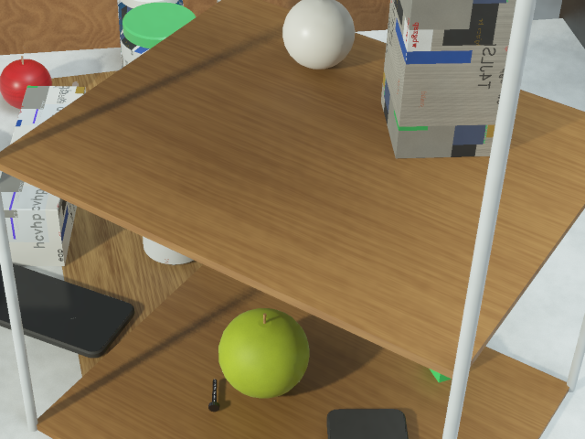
From the ball at (318, 33) to the phone at (52, 310) it is 39.9 centimeters.
Measured from the camera, the ball at (318, 33) is 89.5 centimeters away.
A straight line from the spot at (522, 231) to the spot at (164, 360) would be 40.9 centimeters long.
distance from the spot at (286, 393) to the spot at (216, 142) is roughly 28.6 centimeters
The distance separating the spot at (5, 326) and the spot at (113, 401) is roughly 14.6 centimeters.
Along the camera's viewing axis, the phone at (52, 310) is 111.1 centimeters out.
Looking through the camera, the spot at (5, 326) is about 109.9 centimeters away.
The depth of the spot at (216, 142) is 85.4 centimeters.
